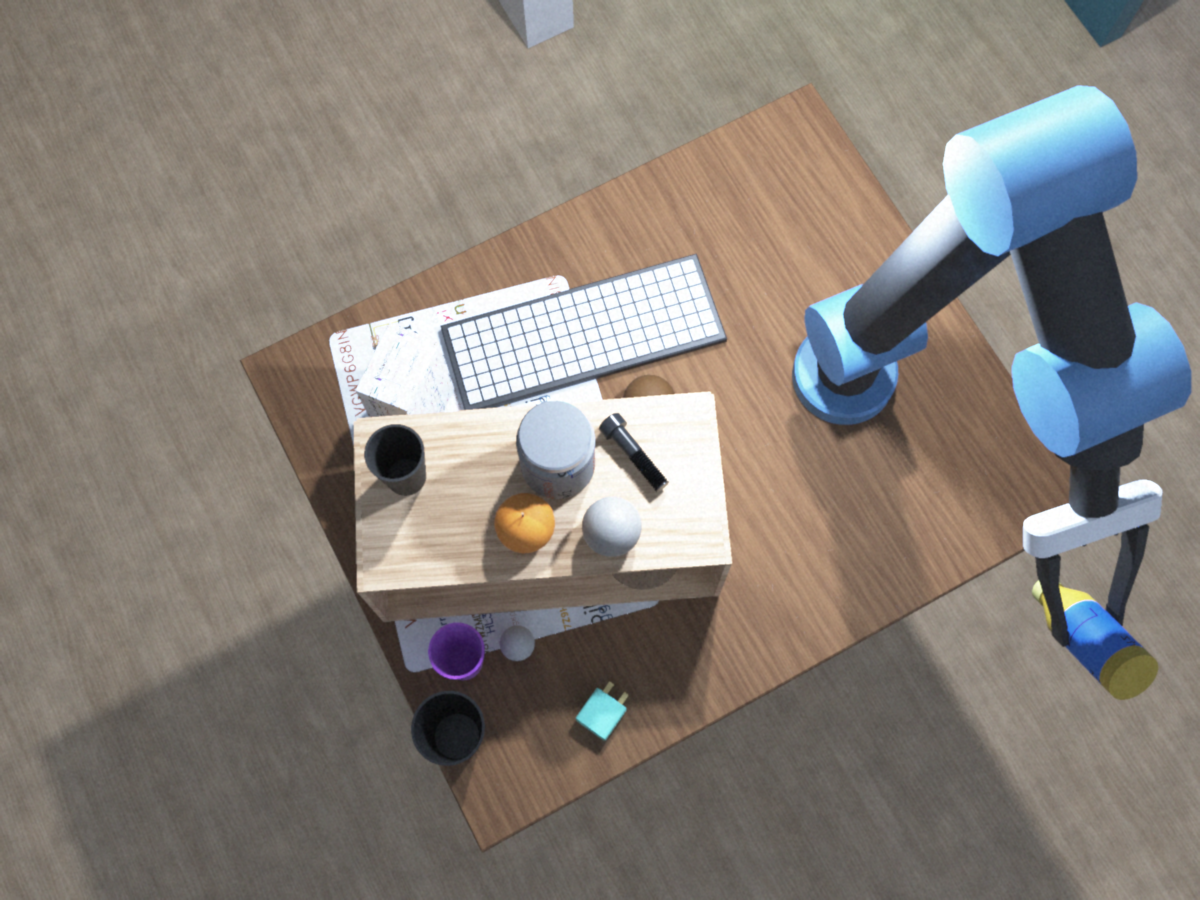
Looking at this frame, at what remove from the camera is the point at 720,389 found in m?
1.752

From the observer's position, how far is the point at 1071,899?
2432 mm

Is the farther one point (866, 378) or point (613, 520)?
point (866, 378)

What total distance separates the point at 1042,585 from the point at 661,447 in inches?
17.84

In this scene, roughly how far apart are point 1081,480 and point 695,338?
2.120 feet

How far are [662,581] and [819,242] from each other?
20.52 inches

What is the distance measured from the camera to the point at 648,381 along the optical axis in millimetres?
1687

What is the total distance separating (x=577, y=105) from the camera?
9.659ft

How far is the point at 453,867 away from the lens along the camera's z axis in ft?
8.058

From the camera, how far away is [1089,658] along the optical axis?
129.3cm

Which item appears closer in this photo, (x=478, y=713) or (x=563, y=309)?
(x=478, y=713)

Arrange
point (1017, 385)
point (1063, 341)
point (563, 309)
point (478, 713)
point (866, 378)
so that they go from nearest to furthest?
point (1063, 341) < point (1017, 385) < point (478, 713) < point (866, 378) < point (563, 309)

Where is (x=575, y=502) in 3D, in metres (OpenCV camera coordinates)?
(-0.028, 0.060, 1.516)

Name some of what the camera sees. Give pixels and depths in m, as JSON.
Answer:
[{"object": "jar", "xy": [556, 449], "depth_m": 1.421}]

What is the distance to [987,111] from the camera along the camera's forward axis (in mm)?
2933

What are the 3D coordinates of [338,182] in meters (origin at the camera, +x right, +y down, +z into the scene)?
(-0.566, -0.579, 2.890)

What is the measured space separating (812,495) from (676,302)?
0.312 meters

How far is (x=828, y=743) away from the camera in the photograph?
2520 millimetres
